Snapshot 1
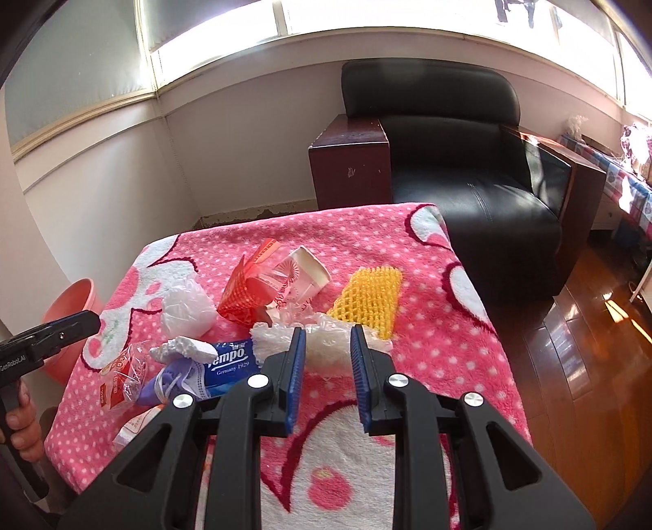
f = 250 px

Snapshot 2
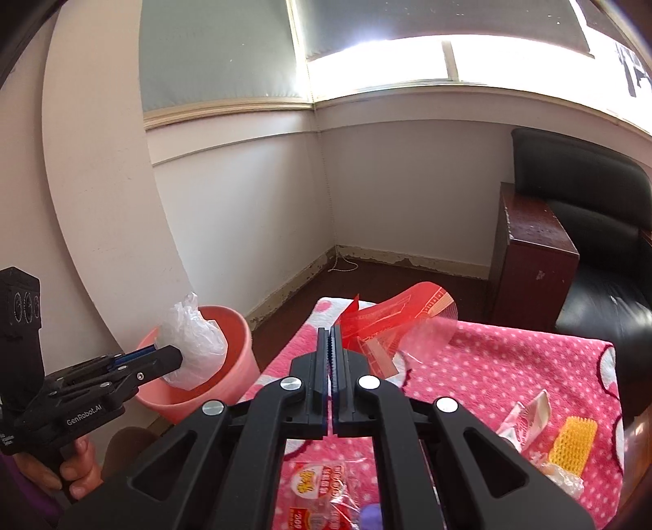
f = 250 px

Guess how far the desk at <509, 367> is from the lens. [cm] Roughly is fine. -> roughly 25 centimetres
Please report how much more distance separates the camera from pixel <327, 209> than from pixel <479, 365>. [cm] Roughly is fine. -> roughly 124 centimetres
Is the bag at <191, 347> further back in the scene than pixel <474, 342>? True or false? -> false
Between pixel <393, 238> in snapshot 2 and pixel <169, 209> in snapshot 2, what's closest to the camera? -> pixel <169, 209> in snapshot 2
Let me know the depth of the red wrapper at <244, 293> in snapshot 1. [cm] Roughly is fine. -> roughly 19 centimetres
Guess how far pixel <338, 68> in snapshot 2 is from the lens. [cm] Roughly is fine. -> roughly 107 centimetres
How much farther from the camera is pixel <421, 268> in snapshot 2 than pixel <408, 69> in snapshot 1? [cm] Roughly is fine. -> 63 centimetres
